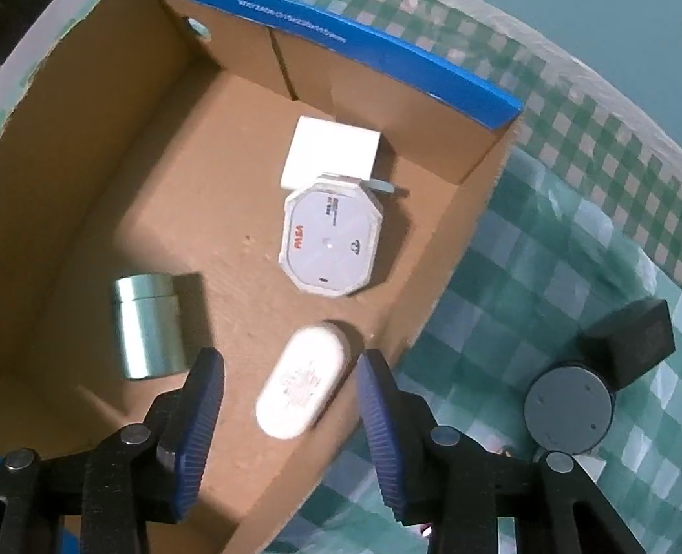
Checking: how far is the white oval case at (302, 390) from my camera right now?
0.212 meters

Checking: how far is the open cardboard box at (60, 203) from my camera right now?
0.214 meters

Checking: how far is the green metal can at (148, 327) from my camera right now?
0.213 meters

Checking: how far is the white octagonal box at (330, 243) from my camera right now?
0.211 meters

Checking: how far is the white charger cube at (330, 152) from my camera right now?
0.221 meters

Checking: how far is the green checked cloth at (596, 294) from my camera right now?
0.238 meters

